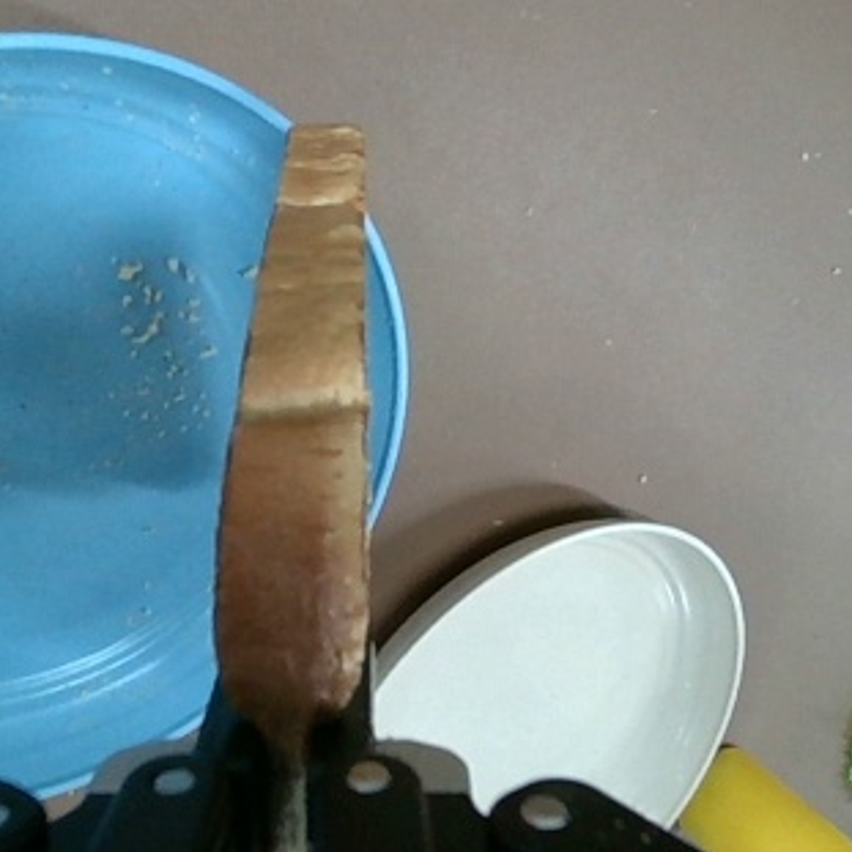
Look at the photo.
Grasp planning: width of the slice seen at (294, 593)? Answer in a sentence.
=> Side to side, the width of the slice seen at (294, 593) is about 0.6 inches.
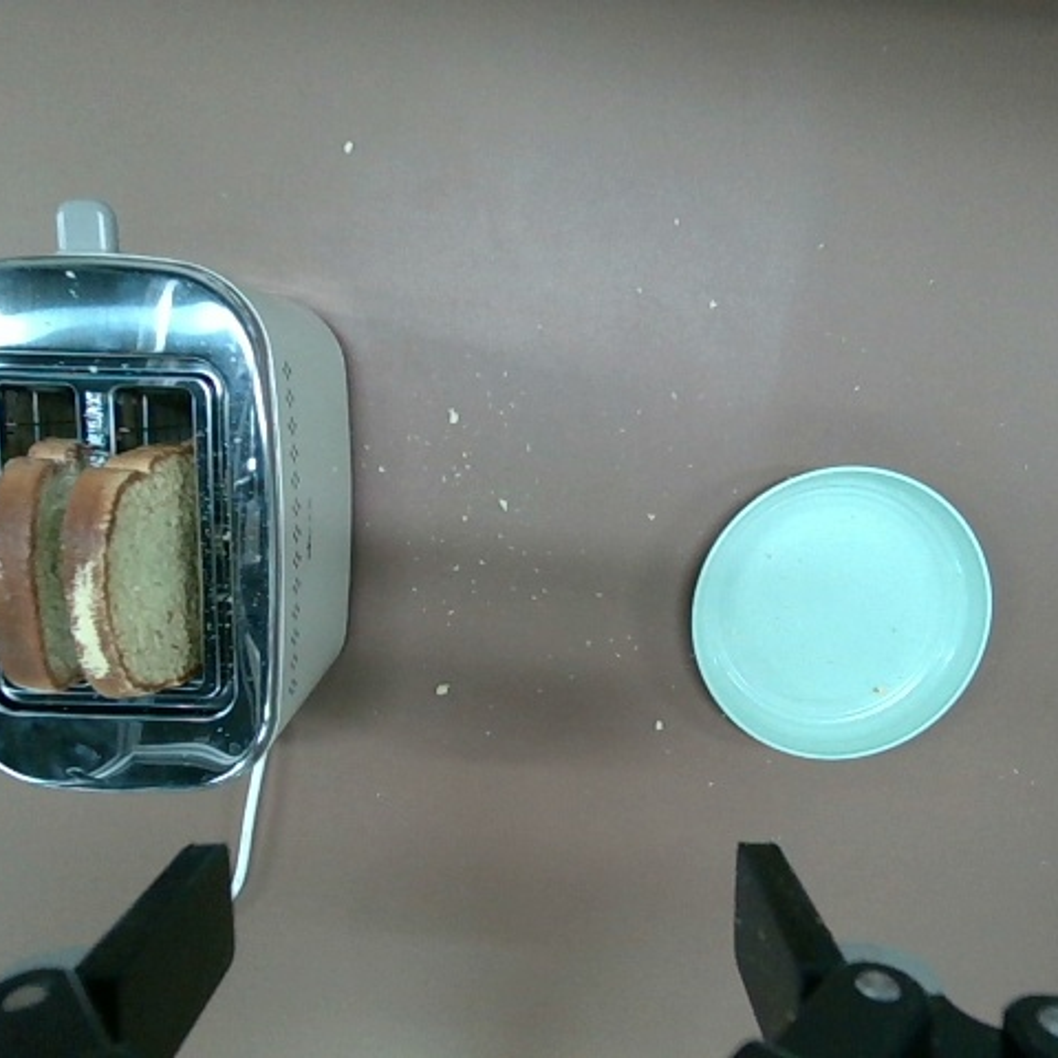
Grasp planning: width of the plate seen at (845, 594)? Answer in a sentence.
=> Side to side, the width of the plate seen at (845, 594) is about 7.9 inches.
